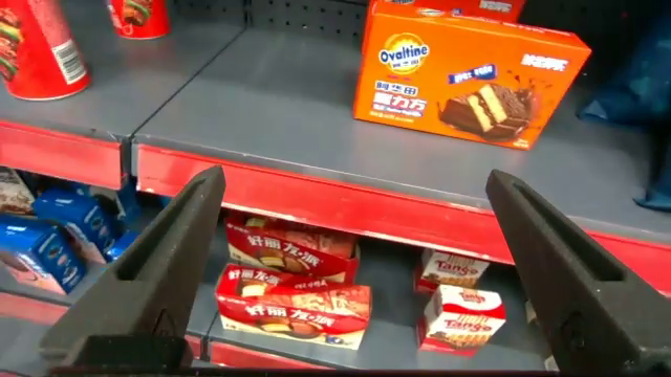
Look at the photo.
Q1. To slide the blue box near (43, 263) toward the centre of the photo, which side of it should I push, left or right? Return JSON.
A1. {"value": "left"}

Q2. If the blue box near (43, 263) were slid sideways to the farther side edge of the photo, which edge would it reach, right or left? Return JSON.
A2. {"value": "right"}

